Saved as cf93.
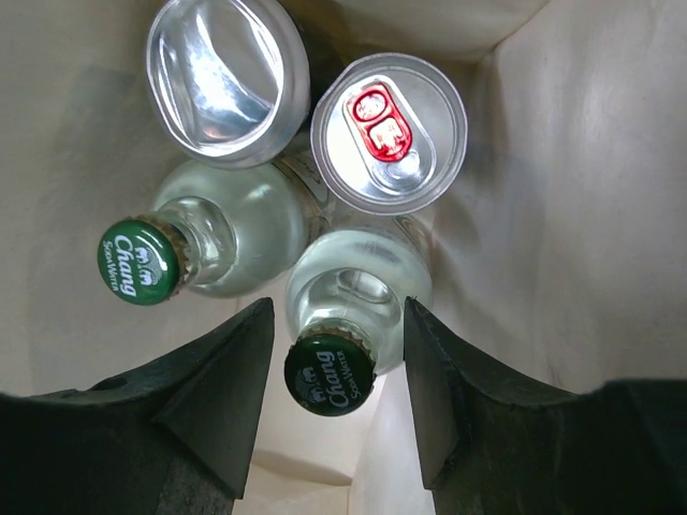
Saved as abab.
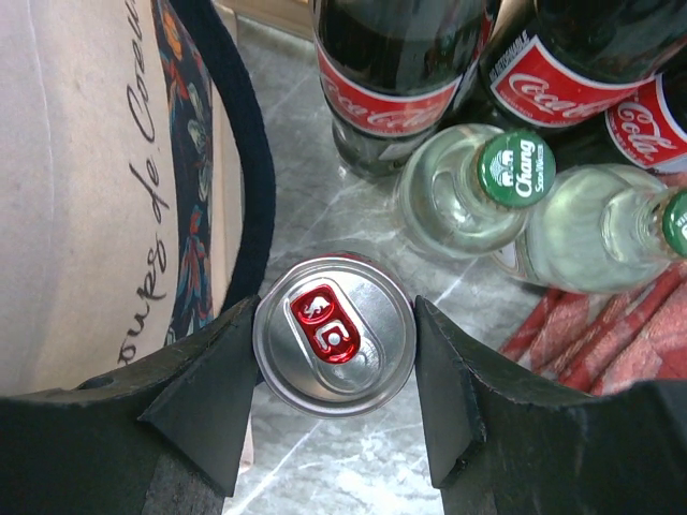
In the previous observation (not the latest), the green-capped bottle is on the left.
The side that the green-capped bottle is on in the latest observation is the right.
